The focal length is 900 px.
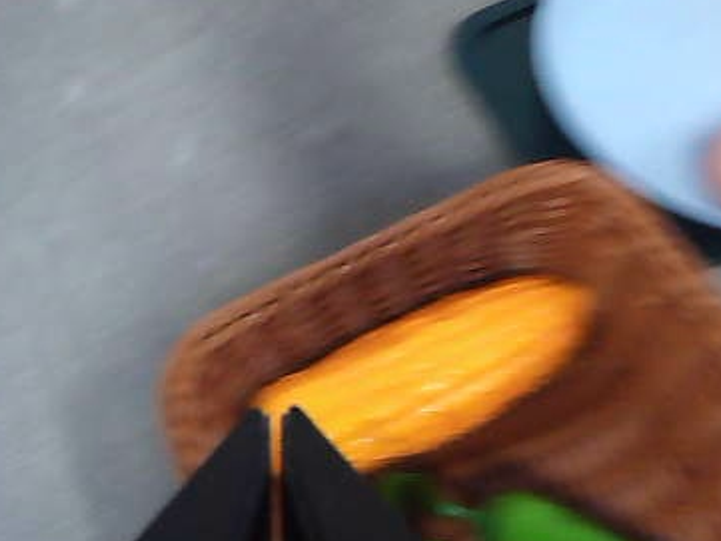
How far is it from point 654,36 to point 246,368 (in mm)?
260

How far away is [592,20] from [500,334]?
19.3 cm

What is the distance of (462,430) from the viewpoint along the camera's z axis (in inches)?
13.82

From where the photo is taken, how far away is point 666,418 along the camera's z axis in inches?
14.07

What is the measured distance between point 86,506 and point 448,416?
0.554 feet

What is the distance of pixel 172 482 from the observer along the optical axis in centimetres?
39.6

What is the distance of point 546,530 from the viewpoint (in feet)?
1.061

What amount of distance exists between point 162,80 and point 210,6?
55 mm

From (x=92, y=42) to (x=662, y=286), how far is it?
1.122 feet

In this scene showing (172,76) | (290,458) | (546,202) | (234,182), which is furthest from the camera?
(172,76)

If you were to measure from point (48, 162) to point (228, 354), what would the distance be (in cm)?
19.3

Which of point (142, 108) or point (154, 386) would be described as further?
point (142, 108)

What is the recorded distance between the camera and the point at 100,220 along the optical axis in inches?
18.03

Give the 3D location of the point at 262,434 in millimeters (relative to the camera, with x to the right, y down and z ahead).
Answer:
(-13, 21, 119)

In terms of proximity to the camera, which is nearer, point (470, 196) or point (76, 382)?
point (470, 196)

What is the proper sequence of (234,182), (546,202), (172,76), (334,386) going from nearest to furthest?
(334,386), (546,202), (234,182), (172,76)

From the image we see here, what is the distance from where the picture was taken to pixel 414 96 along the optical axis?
0.462 meters

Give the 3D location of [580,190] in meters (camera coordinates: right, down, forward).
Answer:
(0.084, -0.031, 0.357)

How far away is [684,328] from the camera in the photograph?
0.337 meters

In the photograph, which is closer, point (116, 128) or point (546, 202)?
point (546, 202)

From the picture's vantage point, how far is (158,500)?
394mm

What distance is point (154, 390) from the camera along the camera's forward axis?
0.415 meters

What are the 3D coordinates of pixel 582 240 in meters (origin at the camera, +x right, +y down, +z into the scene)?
(0.087, -0.012, 0.367)
